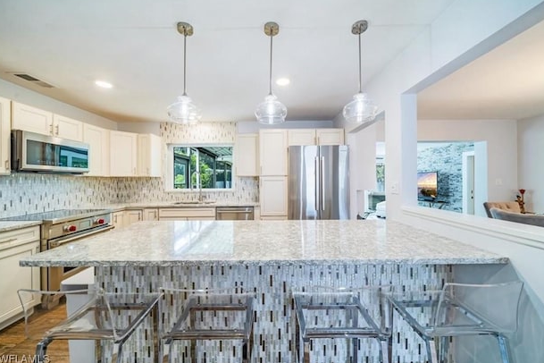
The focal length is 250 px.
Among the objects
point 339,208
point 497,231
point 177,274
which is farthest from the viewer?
point 339,208

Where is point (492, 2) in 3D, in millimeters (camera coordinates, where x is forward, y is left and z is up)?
(1261, -1122, 911)

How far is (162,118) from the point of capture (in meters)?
4.32

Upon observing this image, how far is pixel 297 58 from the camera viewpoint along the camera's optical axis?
2.25 metres

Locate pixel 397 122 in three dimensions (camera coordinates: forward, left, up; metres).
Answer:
(2.18, -1.09, 0.52)

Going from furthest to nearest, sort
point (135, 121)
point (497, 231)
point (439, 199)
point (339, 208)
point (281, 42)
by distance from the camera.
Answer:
1. point (439, 199)
2. point (135, 121)
3. point (339, 208)
4. point (281, 42)
5. point (497, 231)

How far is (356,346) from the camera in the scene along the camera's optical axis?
52.8 inches

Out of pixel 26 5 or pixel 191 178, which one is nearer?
pixel 26 5

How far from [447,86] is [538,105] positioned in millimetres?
2060

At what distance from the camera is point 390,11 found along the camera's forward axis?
161cm

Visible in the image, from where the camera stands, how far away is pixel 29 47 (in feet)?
6.70

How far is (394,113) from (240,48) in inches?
56.8

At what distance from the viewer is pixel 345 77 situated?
105 inches

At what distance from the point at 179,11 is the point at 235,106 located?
6.84 ft

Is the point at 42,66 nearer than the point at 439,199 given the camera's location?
Yes

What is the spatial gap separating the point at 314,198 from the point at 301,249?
239cm

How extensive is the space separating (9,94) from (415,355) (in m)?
4.41

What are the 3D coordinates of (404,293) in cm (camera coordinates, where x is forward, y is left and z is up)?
(142, -75, -63)

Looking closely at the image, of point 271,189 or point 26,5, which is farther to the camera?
point 271,189

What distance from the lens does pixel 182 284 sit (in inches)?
59.1

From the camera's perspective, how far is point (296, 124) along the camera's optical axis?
4.58 m

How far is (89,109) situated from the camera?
12.5ft

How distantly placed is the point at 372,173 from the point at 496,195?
10.0 feet
